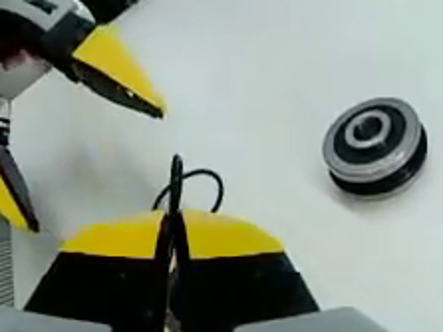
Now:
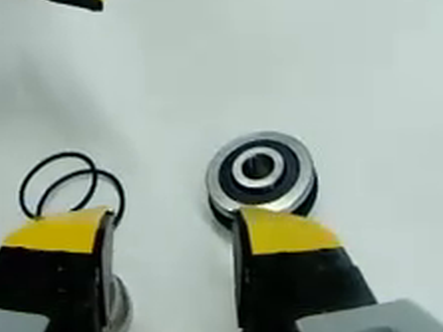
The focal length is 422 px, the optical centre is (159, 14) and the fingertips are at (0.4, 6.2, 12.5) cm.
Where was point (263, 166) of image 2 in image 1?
[372, 127]
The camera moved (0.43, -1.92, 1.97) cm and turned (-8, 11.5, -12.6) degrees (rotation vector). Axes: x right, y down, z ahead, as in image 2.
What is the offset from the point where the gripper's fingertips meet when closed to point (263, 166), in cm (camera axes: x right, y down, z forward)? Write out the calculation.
Match in image 1: (372, 127)
Lens distortion: too large to triangulate
Estimated depth ≈ 14.9 cm
Right of the camera ≈ 3.9 cm
Down from the camera ≈ 5.7 cm
From the fingertips = (right, down, depth) - fingertips = (3.9, 5.7, 14.9) - (0.4, 6.2, 12.5) = (3.5, -0.5, 2.4) cm
Between the fingers? no
